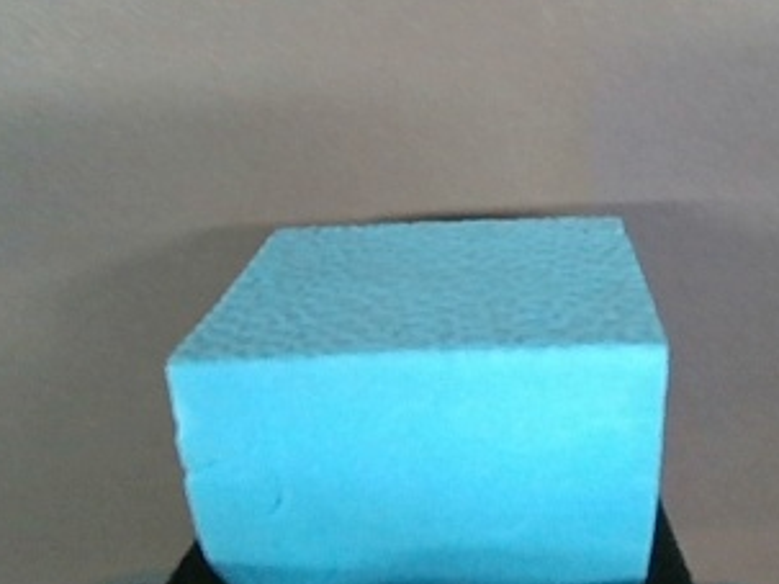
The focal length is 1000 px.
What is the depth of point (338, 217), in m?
0.199
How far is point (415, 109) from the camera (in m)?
0.195
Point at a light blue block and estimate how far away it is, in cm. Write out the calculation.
Location: (417, 407)
Opposite edges: (190, 506), (656, 498)
Size in the image = √((656 − 190)² + (506 − 498)²) = 466 px
Actual size ≈ 5.9 cm
Depth = focal length × actual size ÷ size in the image = 1000 × 5.9 ÷ 466 = 12.7 cm
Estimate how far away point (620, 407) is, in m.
0.123
